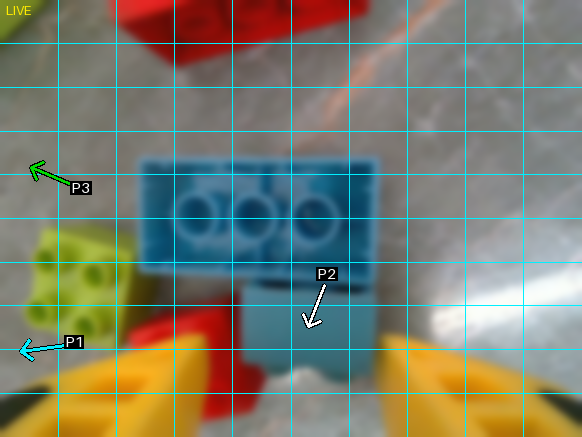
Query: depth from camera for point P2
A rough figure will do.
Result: 85 mm.
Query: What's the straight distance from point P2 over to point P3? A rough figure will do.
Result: 116 mm.
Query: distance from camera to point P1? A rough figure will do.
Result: 136 mm.
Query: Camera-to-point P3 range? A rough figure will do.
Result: 129 mm.
